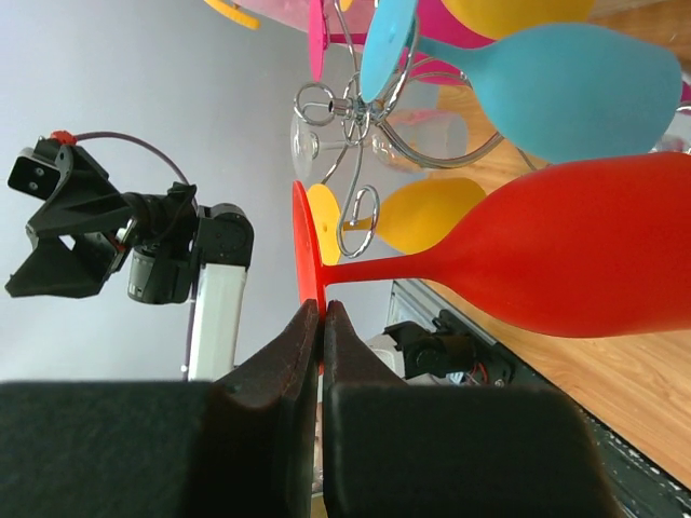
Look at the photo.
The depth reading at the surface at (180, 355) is 0.874 m.
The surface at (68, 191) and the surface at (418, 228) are 0.307 m apart.
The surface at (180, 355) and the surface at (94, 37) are 0.596 m apart.
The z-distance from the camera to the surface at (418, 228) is 0.382 m.
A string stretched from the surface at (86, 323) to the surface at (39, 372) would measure 0.133 m.
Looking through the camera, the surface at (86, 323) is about 0.788 m away.
